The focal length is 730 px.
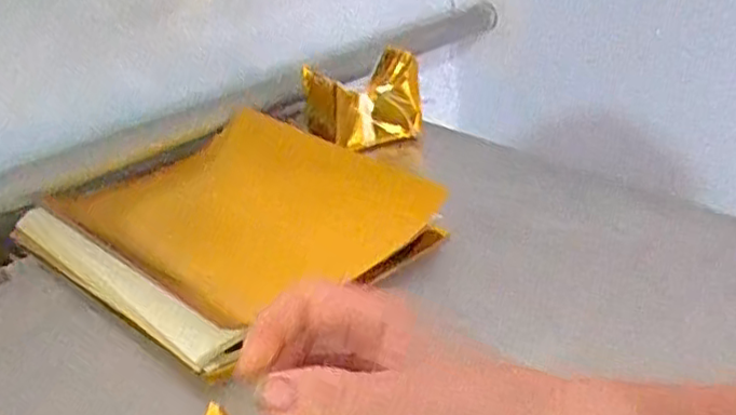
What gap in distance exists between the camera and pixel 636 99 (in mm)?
851

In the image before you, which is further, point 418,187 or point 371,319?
point 418,187

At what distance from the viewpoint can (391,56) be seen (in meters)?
0.675

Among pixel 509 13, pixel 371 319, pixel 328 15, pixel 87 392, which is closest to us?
pixel 371 319

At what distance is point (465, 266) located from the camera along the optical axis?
21.69 inches

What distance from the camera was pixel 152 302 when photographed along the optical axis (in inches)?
17.80

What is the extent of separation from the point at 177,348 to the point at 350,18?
2.496ft

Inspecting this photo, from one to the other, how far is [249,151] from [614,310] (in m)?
0.324

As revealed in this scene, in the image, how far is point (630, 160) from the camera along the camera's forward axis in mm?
1040

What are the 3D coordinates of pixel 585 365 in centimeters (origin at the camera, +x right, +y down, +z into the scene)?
(16.6, 12.1, 55.8)

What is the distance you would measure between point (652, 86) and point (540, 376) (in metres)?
0.580

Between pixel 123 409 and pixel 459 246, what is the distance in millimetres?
260

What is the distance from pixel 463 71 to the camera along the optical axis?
102.4cm

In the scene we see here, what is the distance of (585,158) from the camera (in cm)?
108.6

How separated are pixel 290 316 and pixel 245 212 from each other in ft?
1.147

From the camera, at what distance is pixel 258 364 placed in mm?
307

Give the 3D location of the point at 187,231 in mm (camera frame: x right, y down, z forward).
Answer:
(-164, 22, 661)

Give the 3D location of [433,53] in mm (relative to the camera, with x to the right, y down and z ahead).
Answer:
(92, -216, 1024)

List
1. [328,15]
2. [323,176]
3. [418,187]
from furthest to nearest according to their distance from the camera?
1. [328,15]
2. [323,176]
3. [418,187]

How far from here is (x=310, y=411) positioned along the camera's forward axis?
0.279 m

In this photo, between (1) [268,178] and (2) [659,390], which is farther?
(1) [268,178]

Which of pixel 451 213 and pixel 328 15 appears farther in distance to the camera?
pixel 328 15

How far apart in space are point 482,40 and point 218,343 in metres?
0.631
